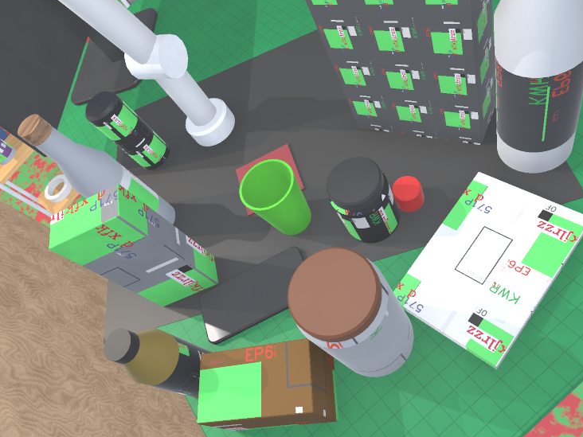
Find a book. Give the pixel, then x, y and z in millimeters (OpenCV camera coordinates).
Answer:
(491, 266), at (199, 48, 468)

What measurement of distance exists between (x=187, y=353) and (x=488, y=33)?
0.442 m

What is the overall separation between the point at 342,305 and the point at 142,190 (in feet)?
1.202

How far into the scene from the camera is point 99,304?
3.824ft

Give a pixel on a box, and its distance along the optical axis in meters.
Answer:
(267, 387), 0.433 meters

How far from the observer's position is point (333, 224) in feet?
1.894

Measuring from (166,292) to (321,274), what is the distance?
0.278 m

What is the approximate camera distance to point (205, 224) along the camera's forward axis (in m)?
0.655

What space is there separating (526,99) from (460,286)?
0.614 feet

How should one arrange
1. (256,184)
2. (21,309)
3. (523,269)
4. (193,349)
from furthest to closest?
(21,309)
(256,184)
(193,349)
(523,269)

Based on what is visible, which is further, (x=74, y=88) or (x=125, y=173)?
(x=74, y=88)

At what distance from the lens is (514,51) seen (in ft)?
1.245

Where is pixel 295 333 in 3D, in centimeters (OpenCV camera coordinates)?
(0.4, 13.1, 53.1)

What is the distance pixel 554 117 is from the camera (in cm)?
43.1

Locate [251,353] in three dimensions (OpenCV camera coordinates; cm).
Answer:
(-3.9, 13.1, 45.5)

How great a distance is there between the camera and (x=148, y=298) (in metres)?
0.589

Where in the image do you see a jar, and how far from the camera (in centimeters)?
(350, 311), 35.7 centimeters

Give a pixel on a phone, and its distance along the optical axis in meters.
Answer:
(249,296), 0.565 meters

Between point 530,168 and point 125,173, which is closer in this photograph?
point 530,168

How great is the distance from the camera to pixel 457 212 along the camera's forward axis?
0.507 meters

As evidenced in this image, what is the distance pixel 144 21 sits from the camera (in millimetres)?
954
